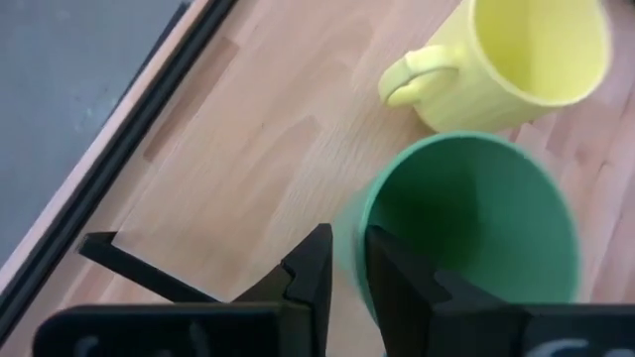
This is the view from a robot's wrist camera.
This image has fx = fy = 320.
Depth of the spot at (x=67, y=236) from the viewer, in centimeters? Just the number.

30.7

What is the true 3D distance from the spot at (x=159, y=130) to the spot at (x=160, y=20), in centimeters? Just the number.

96.6

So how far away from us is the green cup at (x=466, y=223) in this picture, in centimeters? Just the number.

15.9

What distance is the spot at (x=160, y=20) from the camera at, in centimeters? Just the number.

107.5

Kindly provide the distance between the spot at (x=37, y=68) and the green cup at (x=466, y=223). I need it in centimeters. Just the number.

132.4

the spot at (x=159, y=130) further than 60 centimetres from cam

No.

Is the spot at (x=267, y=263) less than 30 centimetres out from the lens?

Yes.

